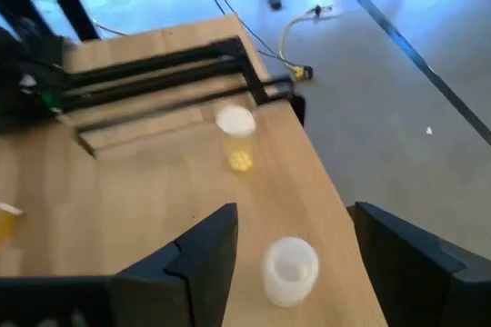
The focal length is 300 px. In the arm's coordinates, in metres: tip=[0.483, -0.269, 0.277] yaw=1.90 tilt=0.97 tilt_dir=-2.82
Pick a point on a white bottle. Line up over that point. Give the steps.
White bottle: pixel (289, 267)
Spot straight below the gripper: (289, 268)
Offset right in the picture ≈ 0.000 m
Offset up in the picture ≈ 0.001 m
Picture right, in the arm's axes = (cos(yaw), sin(yaw)) = (cos(1.90), sin(1.90)) = (-0.323, 0.946)
Picture up, in the arm's axes = (-sin(yaw), cos(yaw)) = (-0.946, -0.323)
Move = offset right × picture right + offset up × picture up = 0.000 × (-0.323, 0.946) + 0.001 × (-0.946, -0.323) = (-0.001, 0.000) m
New position = tip + move = (0.483, -0.269) + (-0.001, 0.000) = (0.482, -0.269) m
Length of the move = √((-0.001)² + 0.000²) = 0.001 m
Already lined up (within 0.02 m)? 0.001 < 0.02, so yes
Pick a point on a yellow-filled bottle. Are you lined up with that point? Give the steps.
Yellow-filled bottle: pixel (237, 136)
Spot straight below the gripper: (289, 268)
Offset right in the picture ≈ -0.036 m
Offset up in the picture ≈ 0.095 m
Picture right, in the arm's axes = (cos(yaw), sin(yaw)) = (cos(1.90), sin(1.90)) = (-0.323, 0.946)
Picture up, in the arm's axes = (-sin(yaw), cos(yaw)) = (-0.946, -0.323)
Move = offset right × picture right + offset up × picture up = -0.036 × (-0.323, 0.946) + 0.095 × (-0.946, -0.323) = (-0.078, -0.065) m
New position = tip + move = (0.483, -0.269) + (-0.078, -0.065) = (0.405, -0.334) m
Length of the move = √((-0.078)² + (-0.065)²) = 0.102 m
Lined up (within 0.02 m)? 0.102 ≥ 0.02, so no
